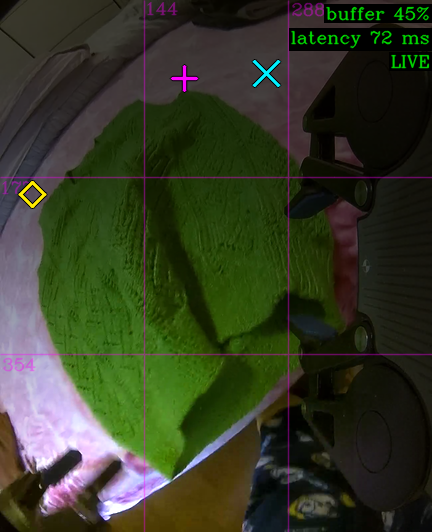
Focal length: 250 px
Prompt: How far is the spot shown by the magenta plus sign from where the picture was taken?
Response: About 44.8 cm.

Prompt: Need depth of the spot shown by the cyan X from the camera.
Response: About 35.8 cm.

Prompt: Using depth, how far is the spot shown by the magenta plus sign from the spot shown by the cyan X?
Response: About 21.0 cm.

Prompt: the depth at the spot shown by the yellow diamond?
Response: About 56.5 cm.

